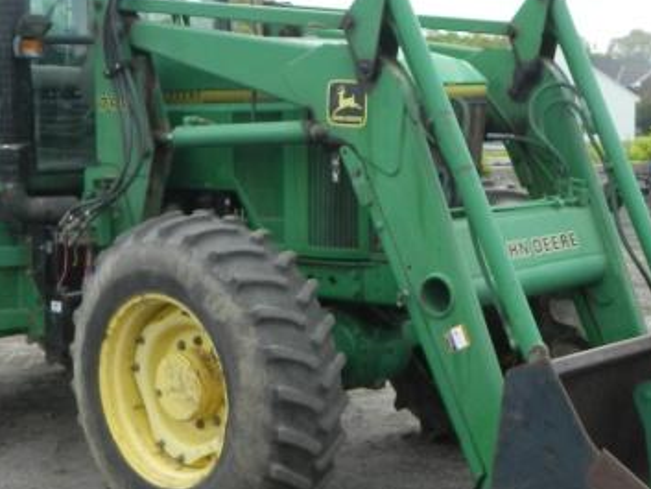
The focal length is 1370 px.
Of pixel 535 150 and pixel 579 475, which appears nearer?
pixel 579 475

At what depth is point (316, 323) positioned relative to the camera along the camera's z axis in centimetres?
459

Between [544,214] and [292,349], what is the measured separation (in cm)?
126

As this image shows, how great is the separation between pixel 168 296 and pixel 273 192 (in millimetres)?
838

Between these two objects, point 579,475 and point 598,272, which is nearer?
point 579,475

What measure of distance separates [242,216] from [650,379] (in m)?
1.97

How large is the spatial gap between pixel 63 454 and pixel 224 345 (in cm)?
199

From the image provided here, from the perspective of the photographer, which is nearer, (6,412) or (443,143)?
(443,143)

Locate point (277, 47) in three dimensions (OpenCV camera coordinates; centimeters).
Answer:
(-18, -75, 521)

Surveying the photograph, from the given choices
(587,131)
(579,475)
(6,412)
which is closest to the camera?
(579,475)

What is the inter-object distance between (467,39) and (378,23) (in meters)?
2.04

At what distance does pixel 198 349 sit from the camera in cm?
501

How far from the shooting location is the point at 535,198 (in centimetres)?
570

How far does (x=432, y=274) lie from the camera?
458cm

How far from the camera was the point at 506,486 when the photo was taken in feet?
12.9

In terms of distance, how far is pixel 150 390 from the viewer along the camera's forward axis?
5167 millimetres

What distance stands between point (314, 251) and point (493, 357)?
3.84 feet

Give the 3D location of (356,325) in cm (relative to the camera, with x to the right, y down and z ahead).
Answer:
(12, 32, 535)

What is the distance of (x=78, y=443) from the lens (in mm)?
6533

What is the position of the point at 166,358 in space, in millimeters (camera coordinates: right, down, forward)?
(-582, 421, 5053)

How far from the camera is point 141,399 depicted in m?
5.20

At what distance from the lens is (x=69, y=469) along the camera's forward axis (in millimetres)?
6077

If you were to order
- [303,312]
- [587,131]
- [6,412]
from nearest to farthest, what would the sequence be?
1. [303,312]
2. [587,131]
3. [6,412]
